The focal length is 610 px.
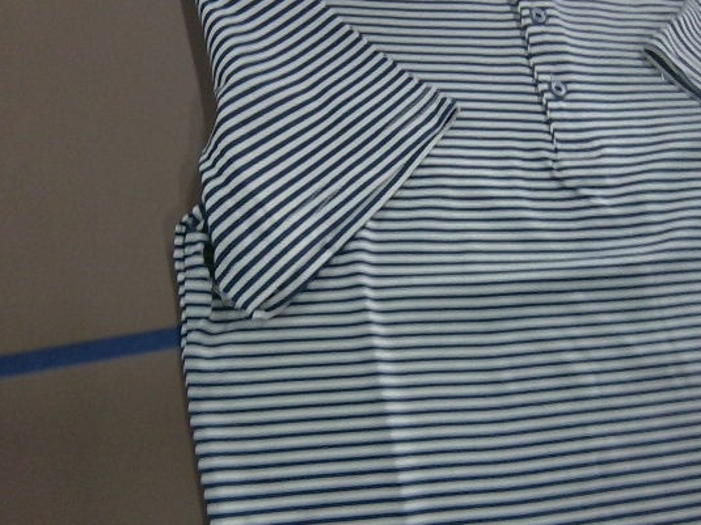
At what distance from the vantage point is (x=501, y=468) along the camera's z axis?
0.280 meters

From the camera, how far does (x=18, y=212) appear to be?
0.282 meters

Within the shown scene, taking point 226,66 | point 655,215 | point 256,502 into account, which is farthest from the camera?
point 655,215

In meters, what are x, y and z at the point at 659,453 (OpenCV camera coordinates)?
(0.151, 0.093, 0.297)

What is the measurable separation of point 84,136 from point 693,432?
1.103ft

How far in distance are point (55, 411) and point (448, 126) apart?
238mm

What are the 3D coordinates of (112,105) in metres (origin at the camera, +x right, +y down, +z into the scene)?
(-0.121, -0.080, 0.308)

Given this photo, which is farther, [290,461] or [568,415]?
[568,415]

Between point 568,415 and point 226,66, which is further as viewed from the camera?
point 226,66

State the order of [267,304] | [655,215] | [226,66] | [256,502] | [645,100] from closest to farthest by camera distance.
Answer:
1. [256,502]
2. [267,304]
3. [226,66]
4. [655,215]
5. [645,100]

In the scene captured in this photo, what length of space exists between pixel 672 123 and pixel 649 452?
0.199 meters

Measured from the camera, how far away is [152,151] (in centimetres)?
30.3

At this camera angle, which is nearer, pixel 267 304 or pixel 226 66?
pixel 267 304

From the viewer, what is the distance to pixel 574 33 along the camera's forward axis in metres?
0.378

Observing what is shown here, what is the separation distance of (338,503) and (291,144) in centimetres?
17.2

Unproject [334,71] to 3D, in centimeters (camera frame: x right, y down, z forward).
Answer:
(-0.9, -10.4, 33.1)

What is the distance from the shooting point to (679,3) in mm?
406

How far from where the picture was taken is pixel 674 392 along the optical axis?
0.309 meters

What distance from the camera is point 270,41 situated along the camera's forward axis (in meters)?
0.329

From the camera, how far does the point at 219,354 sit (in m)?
0.274

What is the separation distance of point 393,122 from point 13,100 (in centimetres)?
19.1

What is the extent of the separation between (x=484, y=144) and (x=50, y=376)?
244 millimetres

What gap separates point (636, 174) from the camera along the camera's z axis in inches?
13.75
